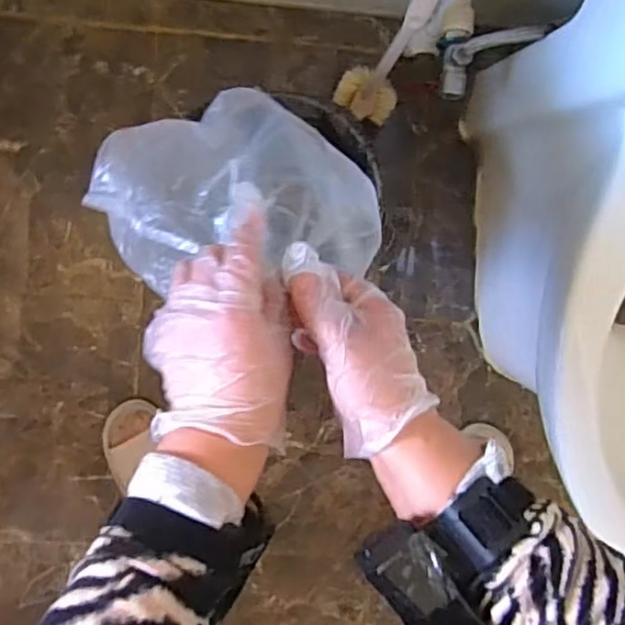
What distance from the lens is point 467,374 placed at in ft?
3.459

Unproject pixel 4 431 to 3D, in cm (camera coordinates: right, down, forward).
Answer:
(-47.6, 18.3, 98.8)

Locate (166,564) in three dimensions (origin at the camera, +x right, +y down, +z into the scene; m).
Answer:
(-0.078, 0.133, 0.352)

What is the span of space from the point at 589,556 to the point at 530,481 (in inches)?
31.35

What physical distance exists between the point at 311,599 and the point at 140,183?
83.9 centimetres

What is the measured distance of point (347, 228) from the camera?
1.804 feet

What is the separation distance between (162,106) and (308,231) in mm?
567

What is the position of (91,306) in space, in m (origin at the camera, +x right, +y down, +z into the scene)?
(-0.342, -0.010, 0.983)

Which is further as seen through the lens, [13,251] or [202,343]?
[13,251]

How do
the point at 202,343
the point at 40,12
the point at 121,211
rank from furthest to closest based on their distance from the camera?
1. the point at 40,12
2. the point at 121,211
3. the point at 202,343

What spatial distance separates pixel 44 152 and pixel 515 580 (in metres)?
0.848

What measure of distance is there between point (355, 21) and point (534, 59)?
0.999 feet

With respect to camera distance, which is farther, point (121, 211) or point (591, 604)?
point (121, 211)

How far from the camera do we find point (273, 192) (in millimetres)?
446

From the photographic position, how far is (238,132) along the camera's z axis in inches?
19.54

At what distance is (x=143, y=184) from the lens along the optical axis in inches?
19.32

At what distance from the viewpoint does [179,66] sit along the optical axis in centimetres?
91.3

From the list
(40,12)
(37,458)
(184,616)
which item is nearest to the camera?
(184,616)

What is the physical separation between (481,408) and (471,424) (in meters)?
0.030

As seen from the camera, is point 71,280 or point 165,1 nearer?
point 165,1

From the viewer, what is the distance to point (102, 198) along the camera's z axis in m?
0.520

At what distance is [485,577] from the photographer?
1.227ft

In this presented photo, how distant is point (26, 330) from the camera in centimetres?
97.2
